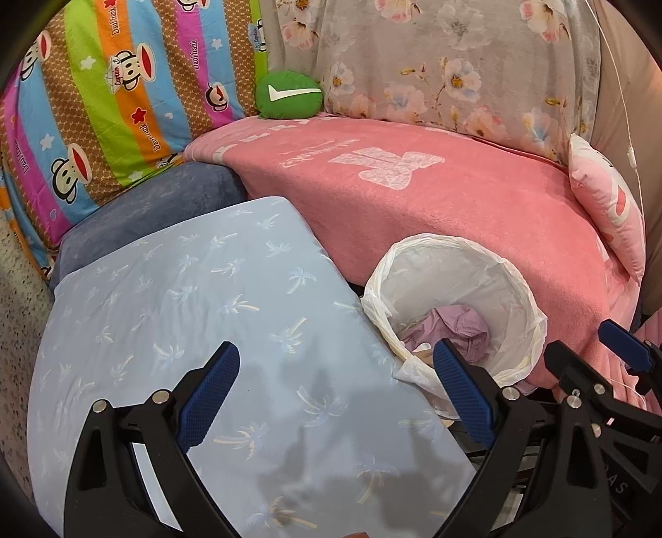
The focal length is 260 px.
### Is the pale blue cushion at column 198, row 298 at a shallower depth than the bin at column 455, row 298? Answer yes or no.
yes

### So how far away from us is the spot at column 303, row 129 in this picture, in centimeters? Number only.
86.3

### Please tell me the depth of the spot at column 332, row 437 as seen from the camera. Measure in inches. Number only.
7.8

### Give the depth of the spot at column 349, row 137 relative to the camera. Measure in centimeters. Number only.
75.9

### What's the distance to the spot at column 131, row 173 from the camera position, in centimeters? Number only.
73.8

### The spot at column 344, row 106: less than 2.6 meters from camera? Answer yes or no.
yes

